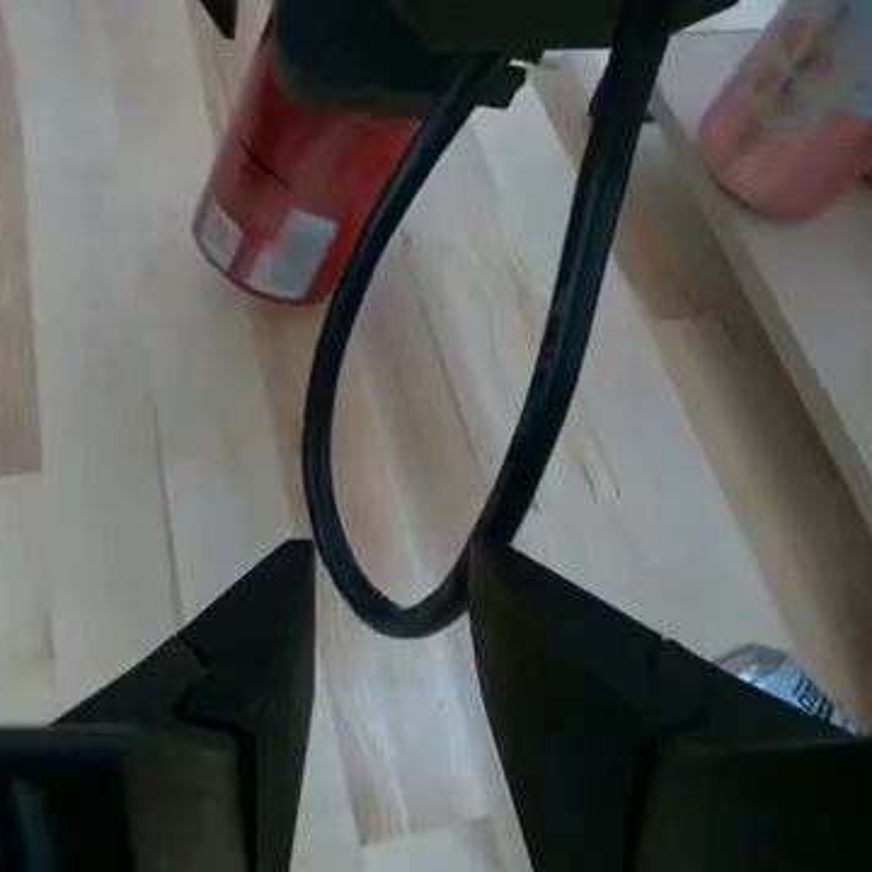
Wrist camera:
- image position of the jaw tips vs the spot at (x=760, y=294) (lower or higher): Lower.
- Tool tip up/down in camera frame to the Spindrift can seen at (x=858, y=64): Up.
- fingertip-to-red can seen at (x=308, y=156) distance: 17.1 cm.
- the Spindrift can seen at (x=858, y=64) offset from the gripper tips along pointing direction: 19.7 cm.
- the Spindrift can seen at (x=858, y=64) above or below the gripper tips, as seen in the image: Above.
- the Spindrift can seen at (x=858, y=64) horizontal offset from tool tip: 17.1 cm right.
